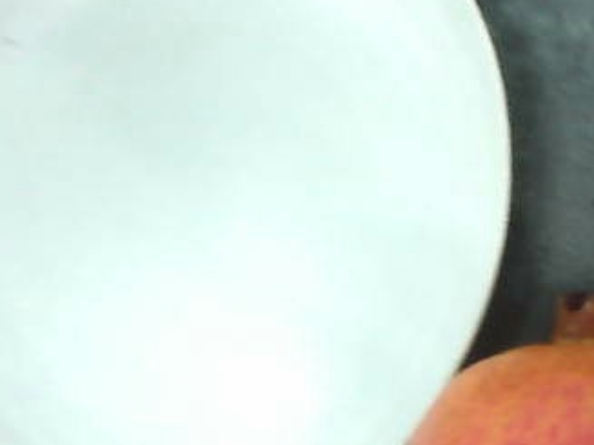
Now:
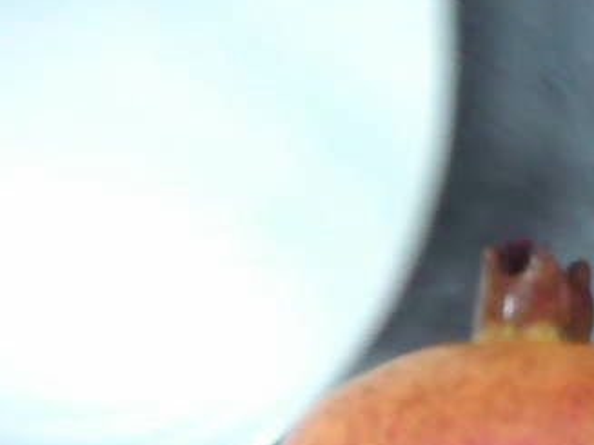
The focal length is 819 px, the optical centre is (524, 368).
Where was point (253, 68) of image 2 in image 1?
[367, 209]
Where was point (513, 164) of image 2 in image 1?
[569, 264]
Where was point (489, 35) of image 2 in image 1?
[545, 170]
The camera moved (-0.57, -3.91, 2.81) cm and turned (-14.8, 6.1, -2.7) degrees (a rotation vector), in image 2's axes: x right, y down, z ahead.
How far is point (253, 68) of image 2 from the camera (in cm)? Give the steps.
Same point in image 1: (367, 209)
Lens distortion: small
Corrected for the turn = (367, 209) rotated by (14.8, -6.1, 2.7) degrees = (269, -47)
Parallax in y = -47 - 68 = -115 px
Pixels from centre = -47 - 368 = -415 px
Depth = (focal length · move down - pixels from centre · move ahead) / parallax = (819 · (-3.91) - (-415) · 2.81) / (-115) = (-3202.29 - (-1166.15)) / (-115) = -2036.14 / (-115) = 17.7 cm
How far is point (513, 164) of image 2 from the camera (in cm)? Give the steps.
Same point in image 1: (569, 264)
Lens distortion: small
Corrected for the turn = (569, 264) rotated by (14.8, -6.1, 2.7) degrees = (492, 37)
Parallax in y = 37 - 164 = -127 px
Pixels from centre = 37 - 368 = -331 px
Depth = (focal length · move down - pixels from centre · move ahead) / parallax = (819 · (-3.91) - (-331) · 2.81) / (-127) = (-3202.29 - (-930.11)) / (-127) = -2272.18 / (-127) = 17.9 cm
